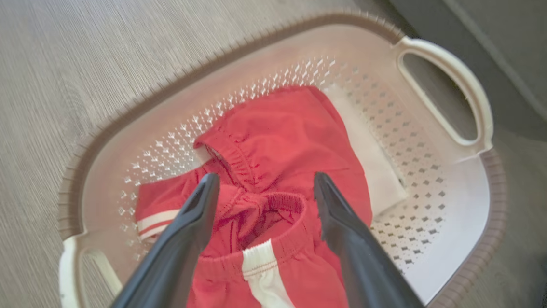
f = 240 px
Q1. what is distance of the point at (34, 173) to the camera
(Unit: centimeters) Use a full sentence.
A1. The camera is separated from the point at (34, 173) by 29.6 cm.

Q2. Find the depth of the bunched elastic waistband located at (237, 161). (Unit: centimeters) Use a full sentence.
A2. The depth at the bunched elastic waistband located at (237, 161) is 20.3 cm.

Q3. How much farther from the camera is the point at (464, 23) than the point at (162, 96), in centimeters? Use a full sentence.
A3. Taking the point at (162, 96) as the reference, the point at (464, 23) is farther away by 10.3 cm.

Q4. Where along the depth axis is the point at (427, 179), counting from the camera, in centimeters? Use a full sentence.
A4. The depth of the point at (427, 179) is 24.9 cm.

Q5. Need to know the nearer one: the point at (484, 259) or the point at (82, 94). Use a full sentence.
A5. Between the point at (484, 259) and the point at (82, 94), the lens is nearest to the point at (484, 259).

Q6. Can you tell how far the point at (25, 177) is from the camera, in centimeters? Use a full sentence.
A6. The distance from the camera to the point at (25, 177) is 29.3 cm.

